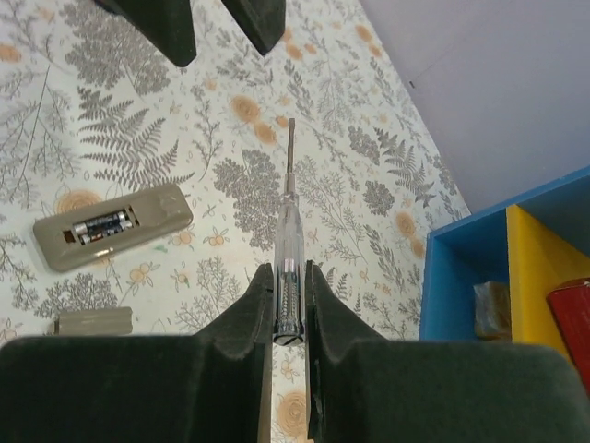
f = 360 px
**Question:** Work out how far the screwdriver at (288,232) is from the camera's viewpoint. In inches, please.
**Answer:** I'd estimate 5.7 in.

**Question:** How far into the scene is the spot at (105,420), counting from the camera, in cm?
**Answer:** That's 3.0 cm.

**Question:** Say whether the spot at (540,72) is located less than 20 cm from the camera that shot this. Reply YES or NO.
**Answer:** NO.

